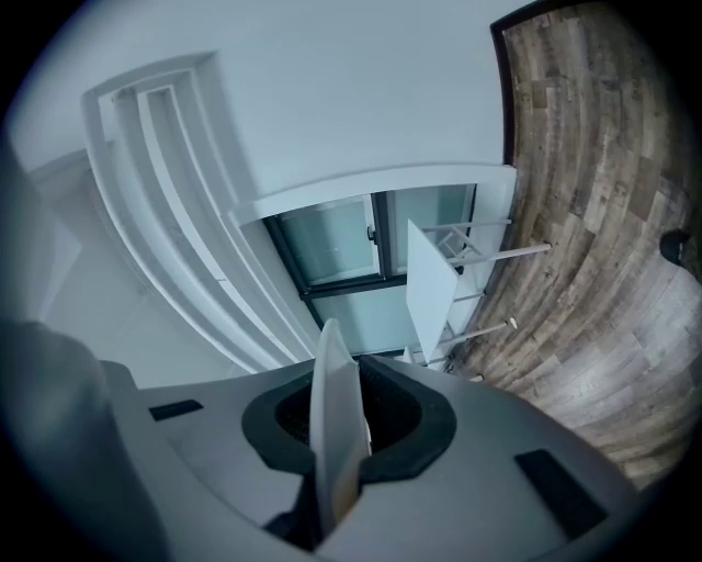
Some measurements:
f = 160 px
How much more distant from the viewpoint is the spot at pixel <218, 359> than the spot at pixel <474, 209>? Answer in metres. 0.58
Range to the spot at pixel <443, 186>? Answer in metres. 1.08
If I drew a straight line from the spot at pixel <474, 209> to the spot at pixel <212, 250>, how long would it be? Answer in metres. 1.95
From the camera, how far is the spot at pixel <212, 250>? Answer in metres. 0.87
